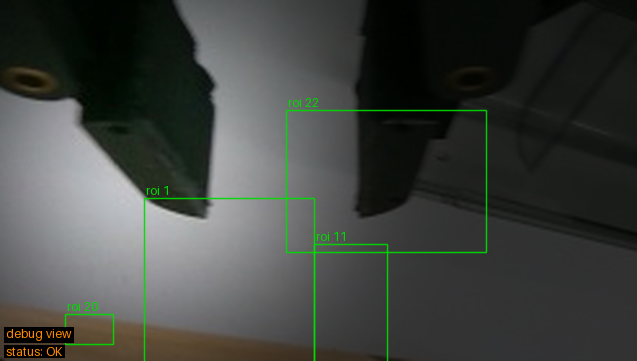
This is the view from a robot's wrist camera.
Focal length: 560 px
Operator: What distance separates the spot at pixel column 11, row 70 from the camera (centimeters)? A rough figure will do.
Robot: Roughly 7 cm
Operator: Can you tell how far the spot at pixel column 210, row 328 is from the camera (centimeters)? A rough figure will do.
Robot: Roughly 30 cm
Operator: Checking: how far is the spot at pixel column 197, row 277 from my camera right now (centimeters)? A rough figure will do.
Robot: Roughly 27 cm
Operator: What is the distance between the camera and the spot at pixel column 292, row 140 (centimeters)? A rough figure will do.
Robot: Roughly 22 cm
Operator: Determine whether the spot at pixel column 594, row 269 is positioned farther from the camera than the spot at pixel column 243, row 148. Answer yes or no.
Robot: Yes
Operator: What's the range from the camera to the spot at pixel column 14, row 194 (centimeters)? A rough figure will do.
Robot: Roughly 23 cm
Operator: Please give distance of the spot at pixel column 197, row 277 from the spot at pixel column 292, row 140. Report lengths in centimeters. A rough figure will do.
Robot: Roughly 9 cm
